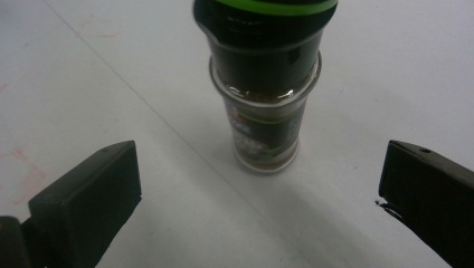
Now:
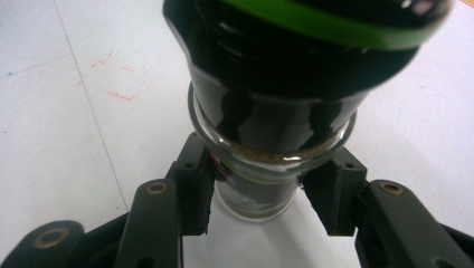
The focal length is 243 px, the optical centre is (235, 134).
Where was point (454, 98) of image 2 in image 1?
out of view
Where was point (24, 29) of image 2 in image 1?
[25, 17]
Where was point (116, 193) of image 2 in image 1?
[121, 82]
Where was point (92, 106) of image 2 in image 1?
[90, 46]
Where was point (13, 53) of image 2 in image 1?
[24, 32]
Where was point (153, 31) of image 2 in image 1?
out of view
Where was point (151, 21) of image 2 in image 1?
out of view
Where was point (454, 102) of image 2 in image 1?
out of view
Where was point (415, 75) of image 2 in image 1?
out of view
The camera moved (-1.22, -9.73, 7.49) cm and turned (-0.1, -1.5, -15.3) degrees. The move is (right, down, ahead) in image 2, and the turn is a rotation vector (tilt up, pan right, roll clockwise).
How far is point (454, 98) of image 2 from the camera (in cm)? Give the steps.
In image 1: out of view, so can't triangulate
Depth by eye ~ 15.3 cm
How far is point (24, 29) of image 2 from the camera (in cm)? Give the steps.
In image 1: (25, 17)
Lens distortion: small
With the camera's turn undone = (25, 17) rotated by (0.1, 1.5, 15.3) degrees = (73, -31)
Parallax in y = -31 - 29 = -60 px
Pixels from centre = -31 - 134 = -165 px
Depth = (focal length * move down - pixels from centre * move ahead) / parallax = (243 * (-9.73) - (-165) * 7.49) / (-60) = (-2364.39 - (-1235.85)) / (-60) = -1128.54 / (-60) = 18.8 cm
